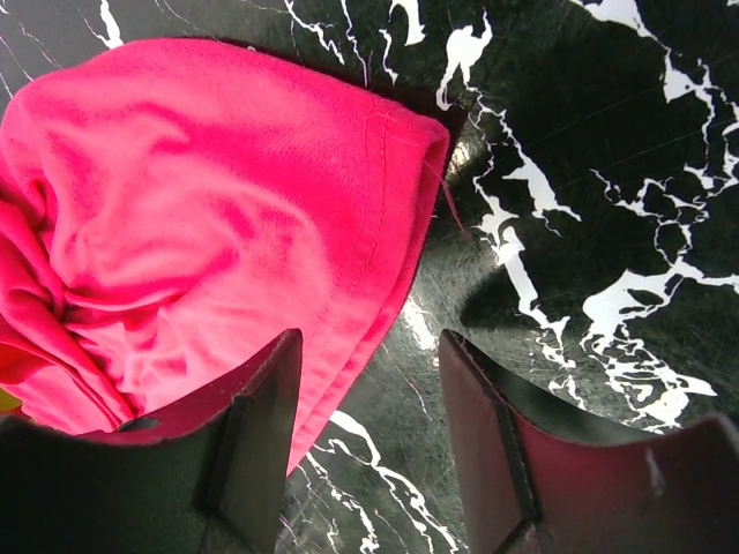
1. What's nearer the camera in this picture, the surface at (69, 90) or the surface at (330, 50)? Format: JSON
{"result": "surface at (330, 50)"}
2. From the viewpoint of this shot, is the surface at (636, 302) under 90 millimeters away? Format: JSON
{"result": false}
3. Tell me if the surface at (236, 317) is farther away than the surface at (140, 332). Format: JSON
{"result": false}
